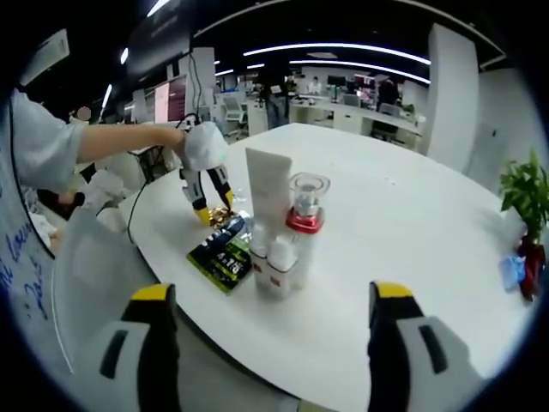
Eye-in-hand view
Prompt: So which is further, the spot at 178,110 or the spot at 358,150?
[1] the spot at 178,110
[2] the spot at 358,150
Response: 2

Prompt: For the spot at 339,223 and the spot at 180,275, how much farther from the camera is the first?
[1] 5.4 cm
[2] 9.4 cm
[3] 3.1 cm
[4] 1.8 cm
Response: 2

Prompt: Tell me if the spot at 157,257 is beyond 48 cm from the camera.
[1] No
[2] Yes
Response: 1

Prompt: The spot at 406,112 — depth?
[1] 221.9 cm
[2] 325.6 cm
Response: 2

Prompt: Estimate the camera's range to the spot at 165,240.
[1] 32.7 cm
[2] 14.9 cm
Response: 1

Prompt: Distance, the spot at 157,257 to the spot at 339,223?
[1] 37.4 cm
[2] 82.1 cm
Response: 1

